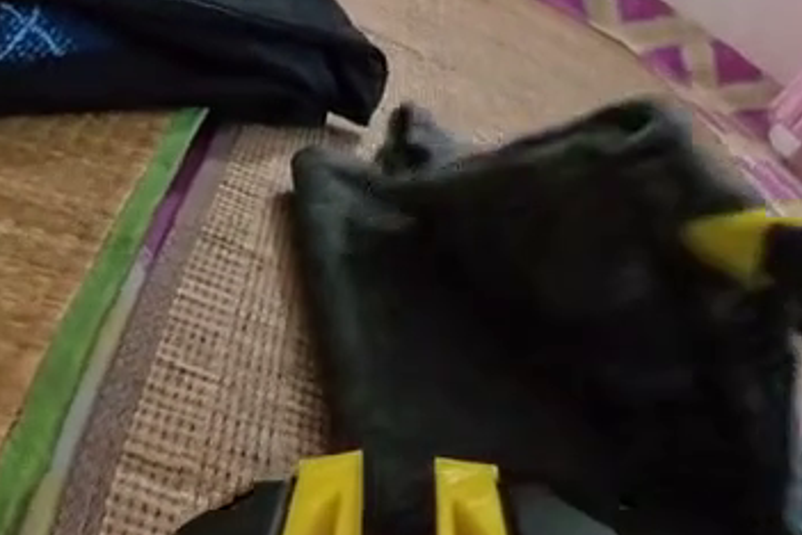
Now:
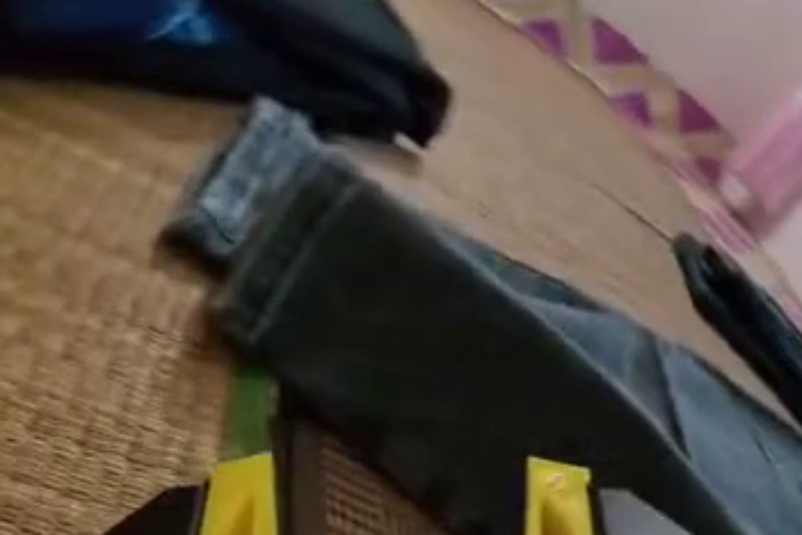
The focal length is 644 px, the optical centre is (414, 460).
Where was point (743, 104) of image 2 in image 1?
[783, 47]
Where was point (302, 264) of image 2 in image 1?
moved
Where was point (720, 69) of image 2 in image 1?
[755, 14]
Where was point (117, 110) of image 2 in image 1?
out of view
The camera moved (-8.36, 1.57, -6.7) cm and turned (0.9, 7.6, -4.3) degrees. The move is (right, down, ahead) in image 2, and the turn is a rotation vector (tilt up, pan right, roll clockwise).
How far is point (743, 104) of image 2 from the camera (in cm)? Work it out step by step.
Same point in image 1: (783, 47)
Lens distortion: too large to triangulate
Estimated depth ~ 185.1 cm
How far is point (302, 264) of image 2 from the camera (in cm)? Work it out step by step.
Same point in image 1: it moved, so can't triangulate
Estimated depth ~ 23.2 cm
